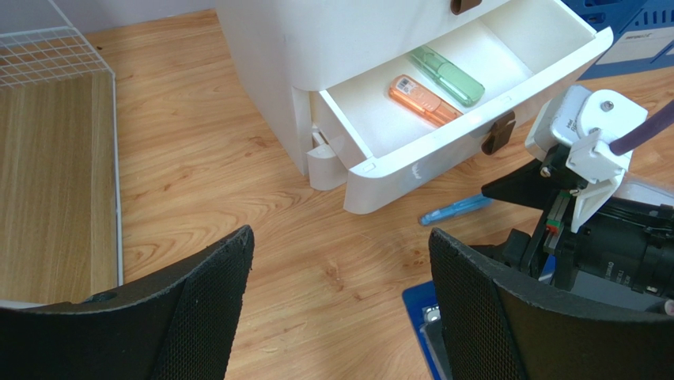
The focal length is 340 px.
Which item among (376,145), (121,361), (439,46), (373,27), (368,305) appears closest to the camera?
(121,361)

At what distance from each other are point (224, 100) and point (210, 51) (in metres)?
0.086

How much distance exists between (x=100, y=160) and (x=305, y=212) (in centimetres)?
23.5

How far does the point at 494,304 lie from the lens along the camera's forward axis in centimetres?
8.5

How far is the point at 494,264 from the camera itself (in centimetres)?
10.5

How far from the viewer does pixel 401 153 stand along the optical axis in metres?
0.233

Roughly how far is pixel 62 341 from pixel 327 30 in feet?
0.657

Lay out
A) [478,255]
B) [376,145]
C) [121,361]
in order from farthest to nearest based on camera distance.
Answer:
[376,145], [478,255], [121,361]

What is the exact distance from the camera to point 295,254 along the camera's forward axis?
355 mm

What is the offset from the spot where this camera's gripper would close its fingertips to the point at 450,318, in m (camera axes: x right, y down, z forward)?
(0.038, 0.025, -0.032)

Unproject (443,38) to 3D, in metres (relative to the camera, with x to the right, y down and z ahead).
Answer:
(0.108, -0.166, 0.364)

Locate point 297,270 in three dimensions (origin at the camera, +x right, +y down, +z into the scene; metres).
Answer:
(-0.046, 0.078, 0.348)

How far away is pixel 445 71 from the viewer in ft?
1.083

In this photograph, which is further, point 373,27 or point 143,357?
point 373,27

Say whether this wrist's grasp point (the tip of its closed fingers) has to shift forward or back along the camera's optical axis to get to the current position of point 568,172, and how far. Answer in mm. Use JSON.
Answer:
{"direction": "forward", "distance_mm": 31}

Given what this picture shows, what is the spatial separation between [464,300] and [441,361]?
9.64 inches

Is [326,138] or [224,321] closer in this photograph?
[224,321]

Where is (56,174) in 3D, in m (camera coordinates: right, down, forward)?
(-0.310, -0.020, 0.366)

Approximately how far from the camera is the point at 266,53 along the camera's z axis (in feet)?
0.852

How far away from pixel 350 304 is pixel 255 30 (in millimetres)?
256

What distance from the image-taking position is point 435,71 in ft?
1.089

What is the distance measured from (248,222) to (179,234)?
72 millimetres

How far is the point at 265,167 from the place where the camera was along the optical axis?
0.393m

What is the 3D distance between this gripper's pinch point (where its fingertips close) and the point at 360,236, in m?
0.219

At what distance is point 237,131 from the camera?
41.0 centimetres

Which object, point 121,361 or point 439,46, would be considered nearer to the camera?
point 121,361

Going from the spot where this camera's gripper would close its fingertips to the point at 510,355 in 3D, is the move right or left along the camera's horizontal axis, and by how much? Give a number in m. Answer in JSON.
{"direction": "right", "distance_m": 0.039}
